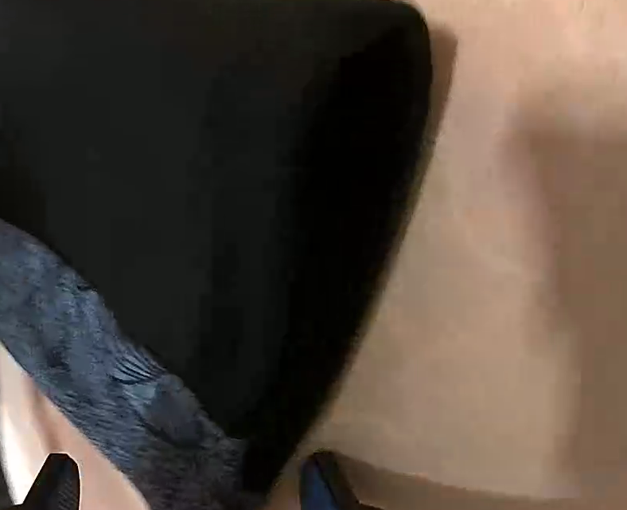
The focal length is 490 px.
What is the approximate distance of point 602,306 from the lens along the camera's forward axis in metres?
0.074

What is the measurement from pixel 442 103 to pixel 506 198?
0.020 m

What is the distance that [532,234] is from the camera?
77mm

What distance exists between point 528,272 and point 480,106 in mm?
28

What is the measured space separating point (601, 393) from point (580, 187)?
0.035 meters

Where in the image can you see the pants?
[184, 180]

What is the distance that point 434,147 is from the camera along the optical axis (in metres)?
0.085

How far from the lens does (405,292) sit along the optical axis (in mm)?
93

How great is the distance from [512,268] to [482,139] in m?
0.022

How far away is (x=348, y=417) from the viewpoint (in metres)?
0.105

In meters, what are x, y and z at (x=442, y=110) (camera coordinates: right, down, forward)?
(0.024, -0.026, 0.084)

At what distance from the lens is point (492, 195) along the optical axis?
0.080 meters

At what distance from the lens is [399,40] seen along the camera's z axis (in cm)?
8.3

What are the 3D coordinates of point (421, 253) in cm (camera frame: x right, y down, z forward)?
(2.0, -0.1, 9.0)

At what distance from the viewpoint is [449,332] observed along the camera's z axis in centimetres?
8.9
